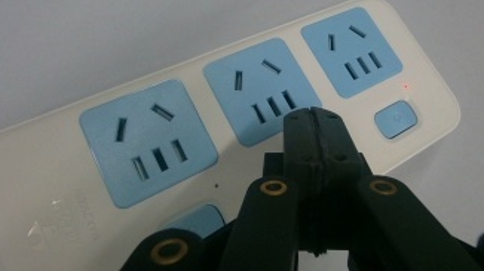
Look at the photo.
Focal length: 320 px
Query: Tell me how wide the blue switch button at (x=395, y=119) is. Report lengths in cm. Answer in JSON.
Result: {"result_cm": 1.1}
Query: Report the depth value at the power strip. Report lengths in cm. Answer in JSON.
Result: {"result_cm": 10.1}
